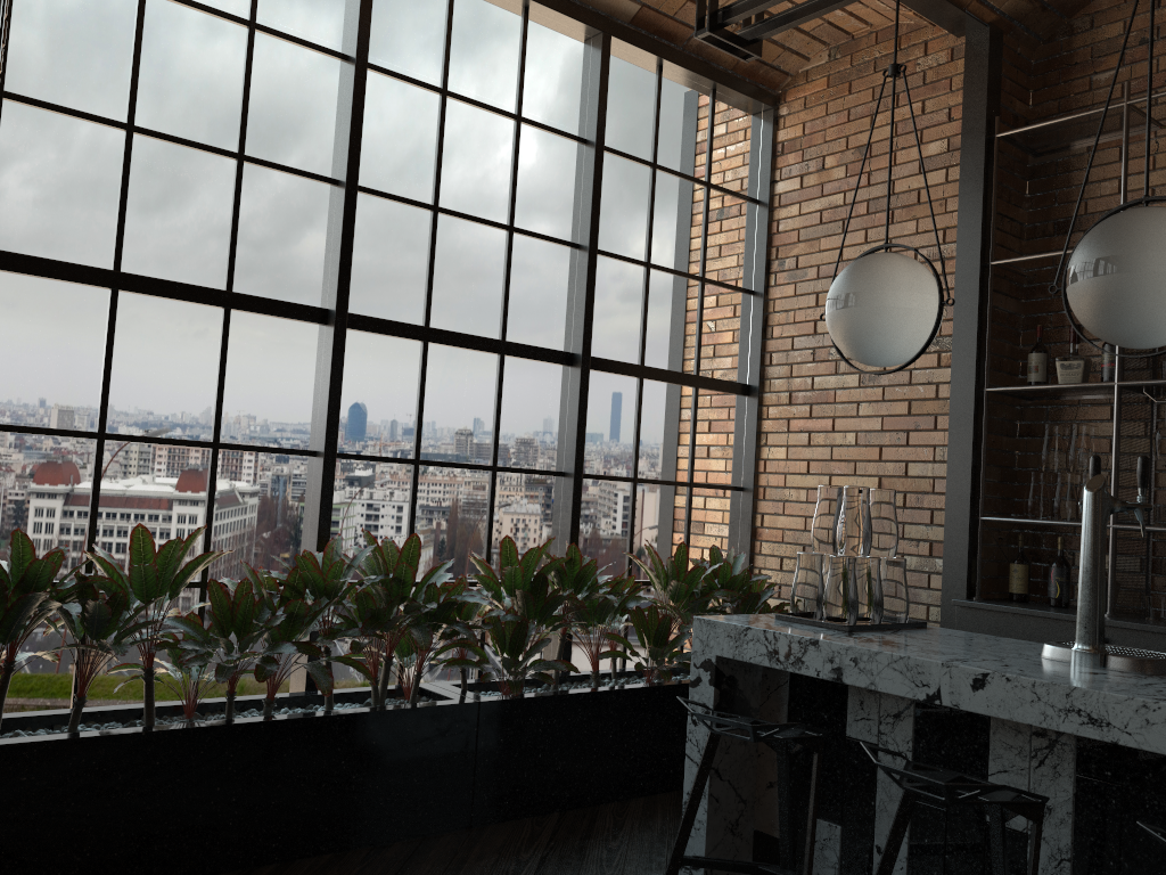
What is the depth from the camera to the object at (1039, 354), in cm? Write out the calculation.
Opposite edges: (1038, 325), (1037, 384)
Physical size across the line of sight: about 26.7 cm
Apparent size = sqrt((1038 - 1037)^2 + (384 - 325)^2) = 59 px
Focal length: about 1010 px
Distance from the camera = focal length * physical size / apparent size = 1010 * 26.7 / 59 = 457.1 cm
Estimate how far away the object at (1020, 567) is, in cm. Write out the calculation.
Opposite edges: (1021, 533), (1018, 602)
Physical size across the line of sight: about 30.2 cm
Apparent size = sqrt((1021 - 1018)^2 + (602 - 533)^2) = 69 px
Distance from the camera = focal length * physical size / apparent size = 1010 * 30.2 / 69 = 442.1 cm
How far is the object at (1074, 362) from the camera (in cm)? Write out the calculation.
Opposite edges: (1071, 327), (1077, 384)
Physical size across the line of sight: about 24.6 cm
Apparent size = sqrt((1077 - 1071)^2 + (384 - 327)^2) = 57 px
Distance from the camera = focal length * physical size / apparent size = 1010 * 24.6 / 57 = 435.9 cm
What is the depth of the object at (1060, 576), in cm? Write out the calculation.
Opposite edges: (1060, 536), (1058, 607)
Physical size across the line of sight: about 30.2 cm
Apparent size = sqrt((1060 - 1058)^2 + (607 - 536)^2) = 71 px
Distance from the camera = focal length * physical size / apparent size = 1010 * 30.2 / 71 = 429.6 cm
